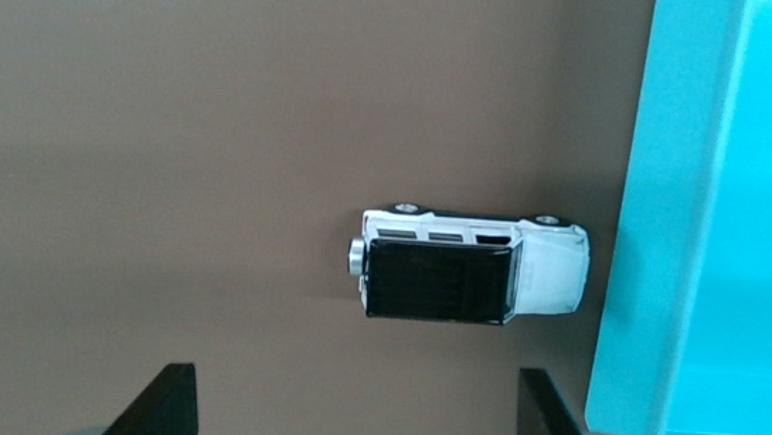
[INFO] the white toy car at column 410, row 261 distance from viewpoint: 11 in.
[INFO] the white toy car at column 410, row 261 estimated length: 5 in.
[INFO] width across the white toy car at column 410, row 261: 2 in.
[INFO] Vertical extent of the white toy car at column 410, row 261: 2 in.
